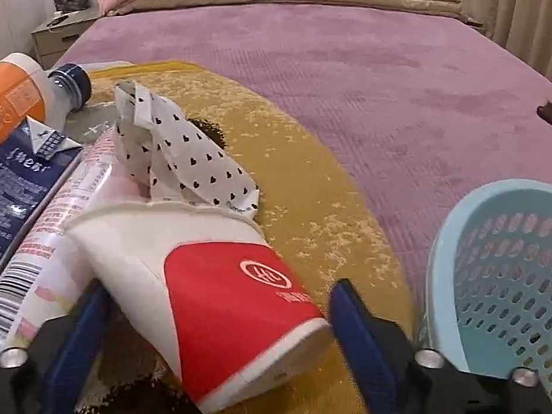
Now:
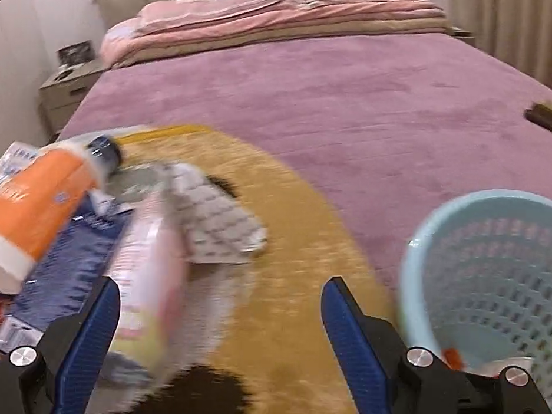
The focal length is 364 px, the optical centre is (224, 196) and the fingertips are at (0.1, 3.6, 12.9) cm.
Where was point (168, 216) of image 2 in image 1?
[123, 158]
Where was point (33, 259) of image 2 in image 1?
out of view
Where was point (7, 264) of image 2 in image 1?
out of view
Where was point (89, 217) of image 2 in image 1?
[20, 154]
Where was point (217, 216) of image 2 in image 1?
[195, 166]
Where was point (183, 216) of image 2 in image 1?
[147, 160]
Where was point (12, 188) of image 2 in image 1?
out of view
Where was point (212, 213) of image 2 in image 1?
[189, 160]
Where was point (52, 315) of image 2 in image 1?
out of view
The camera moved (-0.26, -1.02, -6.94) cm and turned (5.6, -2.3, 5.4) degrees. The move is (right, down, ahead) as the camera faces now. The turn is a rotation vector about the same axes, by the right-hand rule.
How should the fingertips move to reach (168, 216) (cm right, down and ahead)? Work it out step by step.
In image 1: (123, 158)
Lens distortion: small
Without the rotation = (123, 158) rotated by (-5.6, 2.3, -5.4) degrees = (138, 203)
Shift in x = 138 - 168 = -30 px
Pixels from centre = 138 - 224 = -86 px
Depth = (focal length * move right - pixels from centre * move ahead) / shift = (364 * (-0.26) - (-86) * (-6.94)) / (-30) = (-94.64 - 596.84) / (-30) = -691.48 / (-30) = 23.0 cm
Right of the camera = (x - centre x) * depth / focal length = (168 - 224) * 23.0 / 364 = -3.5 cm
Down from the camera = (y - centre y) * depth / focal length = (216 - 196) * 23.0 / 364 = 1.3 cm
Offset = (right, down, depth) - fingertips = (-3.5, 1.3, 23.0) - (0.1, 3.6, 12.9) = (-3.6, -2.3, 10.1) cm
Between the fingers? no
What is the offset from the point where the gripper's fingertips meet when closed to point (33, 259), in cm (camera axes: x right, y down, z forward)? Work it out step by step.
In image 1: out of view, so can't triangulate
Estimated depth ~ 18.8 cm
Right of the camera ~ -11.1 cm
Down from the camera ~ 3.7 cm
Offset = (right, down, depth) - fingertips = (-11.1, 3.7, 18.8) - (0.1, 3.6, 12.9) = (-11.2, 0.1, 5.9) cm
Between the fingers? no
